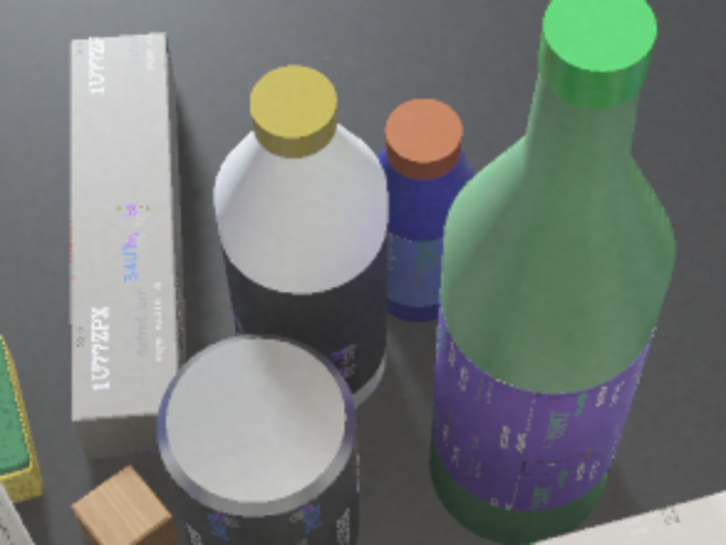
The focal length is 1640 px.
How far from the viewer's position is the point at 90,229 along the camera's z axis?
2.367 feet

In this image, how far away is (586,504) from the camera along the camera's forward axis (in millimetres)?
675

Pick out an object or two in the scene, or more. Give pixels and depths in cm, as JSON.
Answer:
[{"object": "box", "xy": [125, 241], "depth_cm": 71.8}, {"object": "bottle", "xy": [551, 286], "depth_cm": 51.6}]

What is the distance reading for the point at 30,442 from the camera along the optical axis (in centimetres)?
70.3

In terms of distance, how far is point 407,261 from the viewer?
0.698 metres

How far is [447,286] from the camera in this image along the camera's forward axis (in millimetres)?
554

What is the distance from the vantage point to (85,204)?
2.388ft

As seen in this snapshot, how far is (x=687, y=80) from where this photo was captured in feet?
2.652

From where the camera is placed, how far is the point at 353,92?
0.807 m
